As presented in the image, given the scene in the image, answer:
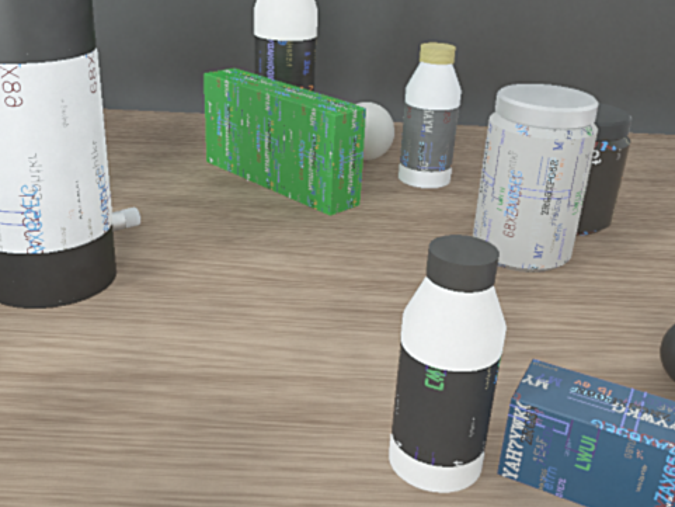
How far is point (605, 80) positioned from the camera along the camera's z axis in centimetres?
97.2

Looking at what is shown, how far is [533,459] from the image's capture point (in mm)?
358

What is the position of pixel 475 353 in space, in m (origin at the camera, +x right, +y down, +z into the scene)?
(0.058, 0.042, 0.325)

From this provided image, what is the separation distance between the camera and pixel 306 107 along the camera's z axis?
623mm

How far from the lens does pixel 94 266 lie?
0.497m

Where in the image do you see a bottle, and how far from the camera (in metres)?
[430, 120], 0.684 metres

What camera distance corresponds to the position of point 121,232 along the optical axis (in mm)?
594

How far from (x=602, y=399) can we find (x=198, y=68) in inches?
29.27

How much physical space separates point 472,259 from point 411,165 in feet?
1.303

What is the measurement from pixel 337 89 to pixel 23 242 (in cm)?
58.3

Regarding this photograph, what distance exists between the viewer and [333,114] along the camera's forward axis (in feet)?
1.986

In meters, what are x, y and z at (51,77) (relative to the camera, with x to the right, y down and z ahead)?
(-0.162, -0.099, 0.431)

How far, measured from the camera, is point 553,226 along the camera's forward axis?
0.546 metres

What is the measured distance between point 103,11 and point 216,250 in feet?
1.657

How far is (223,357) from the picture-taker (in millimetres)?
448

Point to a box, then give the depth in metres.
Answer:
(285, 139), 0.653 metres
